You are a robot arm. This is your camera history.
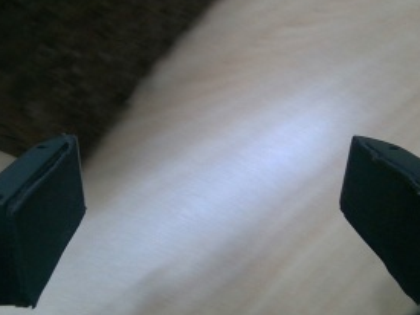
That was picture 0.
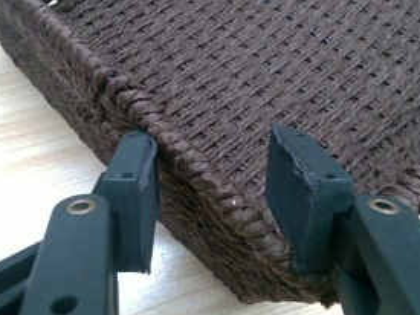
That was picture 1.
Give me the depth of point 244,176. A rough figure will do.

About 21 centimetres

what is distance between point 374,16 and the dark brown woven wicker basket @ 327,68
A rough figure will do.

About 7 centimetres

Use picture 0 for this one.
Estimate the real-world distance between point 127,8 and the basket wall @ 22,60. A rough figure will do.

About 7 centimetres

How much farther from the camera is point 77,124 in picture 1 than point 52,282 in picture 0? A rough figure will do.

3 centimetres

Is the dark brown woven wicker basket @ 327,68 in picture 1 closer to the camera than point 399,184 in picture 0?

No

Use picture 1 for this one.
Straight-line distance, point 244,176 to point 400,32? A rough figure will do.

About 18 centimetres

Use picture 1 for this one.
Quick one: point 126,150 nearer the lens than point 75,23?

Yes

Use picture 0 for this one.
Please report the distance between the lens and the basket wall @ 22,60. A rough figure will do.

About 13 centimetres

